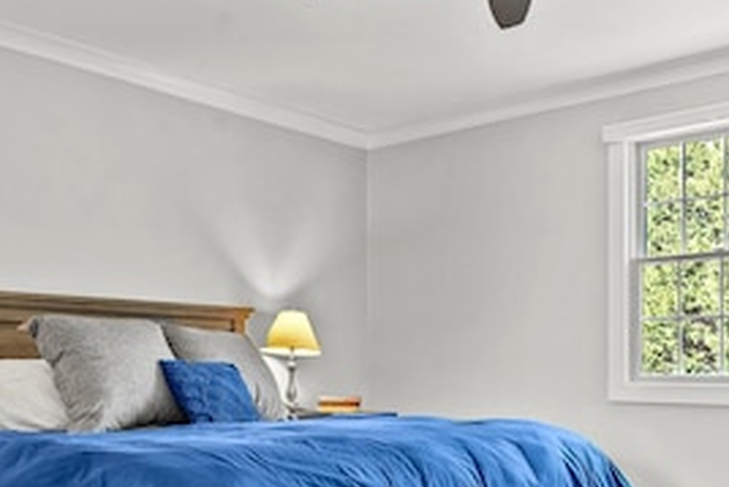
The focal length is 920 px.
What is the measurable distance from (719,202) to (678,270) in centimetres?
39

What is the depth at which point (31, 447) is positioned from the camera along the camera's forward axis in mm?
2645

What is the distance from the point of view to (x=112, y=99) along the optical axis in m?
4.71

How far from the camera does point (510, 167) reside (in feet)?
17.8

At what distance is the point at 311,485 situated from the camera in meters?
2.36

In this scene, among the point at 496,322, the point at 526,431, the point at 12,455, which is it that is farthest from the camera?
the point at 496,322

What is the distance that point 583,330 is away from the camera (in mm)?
5000

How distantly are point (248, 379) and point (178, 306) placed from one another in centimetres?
87

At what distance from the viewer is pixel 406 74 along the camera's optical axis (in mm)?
4938

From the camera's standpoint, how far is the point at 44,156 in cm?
438

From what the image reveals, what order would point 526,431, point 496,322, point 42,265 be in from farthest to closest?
1. point 496,322
2. point 42,265
3. point 526,431

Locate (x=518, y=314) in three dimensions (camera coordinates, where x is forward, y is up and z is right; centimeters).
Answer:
(529, -41, 88)

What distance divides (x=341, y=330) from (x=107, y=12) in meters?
2.52

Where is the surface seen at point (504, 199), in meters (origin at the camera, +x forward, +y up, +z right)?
(5.42, 0.24, 0.81)

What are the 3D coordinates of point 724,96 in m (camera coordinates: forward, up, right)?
(4.60, 0.70, 1.76)

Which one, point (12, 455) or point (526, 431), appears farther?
point (526, 431)

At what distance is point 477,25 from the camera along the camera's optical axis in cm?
423

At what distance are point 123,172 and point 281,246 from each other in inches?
44.3

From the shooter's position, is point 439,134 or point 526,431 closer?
point 526,431

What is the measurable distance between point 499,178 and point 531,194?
0.83ft

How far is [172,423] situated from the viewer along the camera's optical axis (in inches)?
144

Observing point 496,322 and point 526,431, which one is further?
point 496,322

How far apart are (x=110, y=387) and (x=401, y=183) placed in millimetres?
2884
